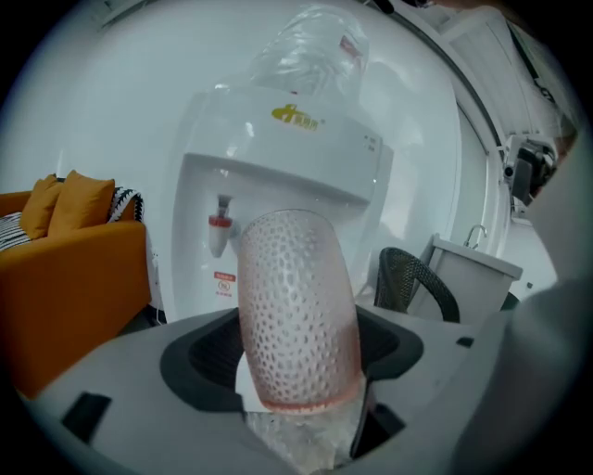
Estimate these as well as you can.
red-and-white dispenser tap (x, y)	(218, 232)
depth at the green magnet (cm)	Green magnet not found
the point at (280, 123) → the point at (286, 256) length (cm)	16
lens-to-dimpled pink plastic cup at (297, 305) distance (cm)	6
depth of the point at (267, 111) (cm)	13
